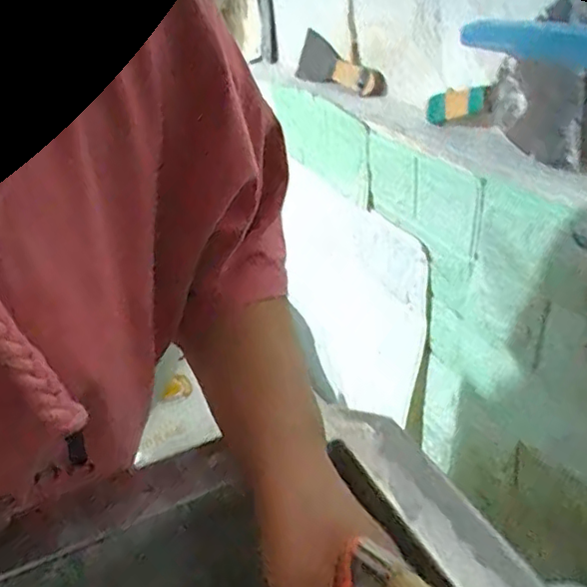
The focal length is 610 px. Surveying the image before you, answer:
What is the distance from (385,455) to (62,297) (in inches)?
8.45

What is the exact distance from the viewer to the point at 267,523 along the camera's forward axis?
1.048 feet

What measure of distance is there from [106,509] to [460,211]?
41.7 cm

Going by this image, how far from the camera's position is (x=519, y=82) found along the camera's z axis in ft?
1.816

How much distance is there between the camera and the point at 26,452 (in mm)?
290

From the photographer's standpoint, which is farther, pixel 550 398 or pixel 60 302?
pixel 550 398

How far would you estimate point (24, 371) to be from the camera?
0.237m

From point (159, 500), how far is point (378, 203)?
1.566 ft

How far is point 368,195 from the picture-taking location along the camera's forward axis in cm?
75.5

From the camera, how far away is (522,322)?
0.550m

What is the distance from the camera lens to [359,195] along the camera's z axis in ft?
2.534

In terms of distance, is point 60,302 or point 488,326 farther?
point 488,326

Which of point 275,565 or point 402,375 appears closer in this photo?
point 275,565

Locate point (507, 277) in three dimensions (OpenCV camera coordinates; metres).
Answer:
(0.194, -0.015, 0.548)

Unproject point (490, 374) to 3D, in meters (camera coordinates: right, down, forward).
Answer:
(0.193, 0.080, 0.595)

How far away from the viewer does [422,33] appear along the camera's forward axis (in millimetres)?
713

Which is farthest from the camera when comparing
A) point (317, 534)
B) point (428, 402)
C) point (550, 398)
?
point (428, 402)

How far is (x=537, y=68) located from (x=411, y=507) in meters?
0.388

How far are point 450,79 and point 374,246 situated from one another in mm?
212

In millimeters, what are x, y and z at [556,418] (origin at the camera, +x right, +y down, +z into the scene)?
(228, 109, 526)

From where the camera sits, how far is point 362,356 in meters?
0.836

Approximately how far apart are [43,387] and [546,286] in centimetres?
43.2

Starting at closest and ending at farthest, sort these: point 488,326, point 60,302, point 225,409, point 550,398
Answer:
point 60,302
point 225,409
point 550,398
point 488,326
